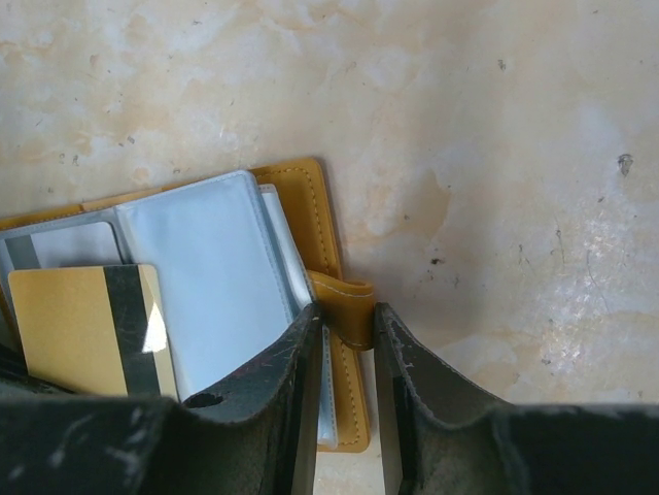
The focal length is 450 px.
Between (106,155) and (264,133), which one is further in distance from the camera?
(106,155)

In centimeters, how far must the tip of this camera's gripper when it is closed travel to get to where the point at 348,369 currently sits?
2.2

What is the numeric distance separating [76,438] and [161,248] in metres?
0.132

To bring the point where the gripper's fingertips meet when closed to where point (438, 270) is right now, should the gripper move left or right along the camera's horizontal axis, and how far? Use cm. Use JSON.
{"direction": "right", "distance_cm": 2.8}

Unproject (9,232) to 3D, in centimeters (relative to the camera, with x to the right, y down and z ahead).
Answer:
(-12.9, -0.6, 18.8)

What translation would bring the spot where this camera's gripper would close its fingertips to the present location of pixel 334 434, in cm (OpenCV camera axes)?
(-0.5, 4.6, 1.2)

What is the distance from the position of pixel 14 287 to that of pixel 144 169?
6.5 cm

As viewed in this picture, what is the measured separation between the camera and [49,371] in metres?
0.177

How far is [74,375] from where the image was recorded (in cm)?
17.6

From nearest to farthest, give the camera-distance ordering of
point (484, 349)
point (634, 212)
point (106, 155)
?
point (634, 212)
point (484, 349)
point (106, 155)

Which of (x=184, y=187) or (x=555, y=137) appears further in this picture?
(x=184, y=187)

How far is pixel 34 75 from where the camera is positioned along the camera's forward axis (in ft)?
0.594

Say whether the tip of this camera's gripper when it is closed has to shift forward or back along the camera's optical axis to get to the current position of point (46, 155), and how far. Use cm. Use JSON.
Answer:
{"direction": "forward", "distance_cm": 3.8}

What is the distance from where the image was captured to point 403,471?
0.241ft

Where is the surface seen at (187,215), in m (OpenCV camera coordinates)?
(-0.047, -0.011, 0.152)

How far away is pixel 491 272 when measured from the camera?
0.136 m

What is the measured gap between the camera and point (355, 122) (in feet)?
0.465

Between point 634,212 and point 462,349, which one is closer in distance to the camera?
point 634,212

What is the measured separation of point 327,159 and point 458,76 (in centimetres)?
4.8

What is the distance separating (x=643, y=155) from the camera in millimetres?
116

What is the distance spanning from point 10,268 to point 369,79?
16.4 cm

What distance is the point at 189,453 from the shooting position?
0.137ft

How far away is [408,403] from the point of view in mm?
72

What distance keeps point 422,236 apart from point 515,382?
56 millimetres

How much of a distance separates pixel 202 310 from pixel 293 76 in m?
0.085

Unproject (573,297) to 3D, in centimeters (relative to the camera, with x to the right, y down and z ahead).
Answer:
(7.4, 1.5, 12.9)

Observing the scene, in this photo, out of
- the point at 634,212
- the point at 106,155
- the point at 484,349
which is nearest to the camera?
the point at 634,212
